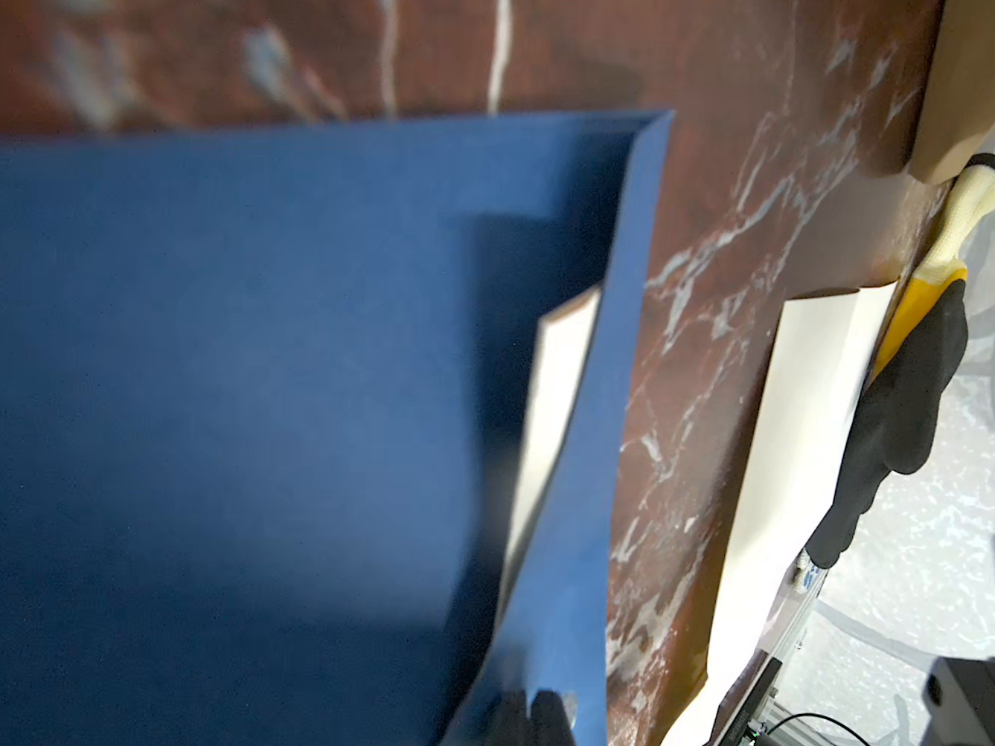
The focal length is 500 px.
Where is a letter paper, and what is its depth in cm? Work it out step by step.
Pixel: (552, 424)
Opposite edges: (500, 588), (573, 298)
Apparent span = sqrt((573 - 500)^2 + (588 - 298)^2) = 299 px
Real span: about 4.4 cm
Distance from the camera = focal length * real span / apparent span = 500 * 4.4 / 299 = 7.4 cm
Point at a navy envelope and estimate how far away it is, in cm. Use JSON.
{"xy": [165, 453], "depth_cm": 4.0}
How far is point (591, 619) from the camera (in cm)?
10.9
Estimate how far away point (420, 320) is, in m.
0.05
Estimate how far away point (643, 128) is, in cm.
6.8
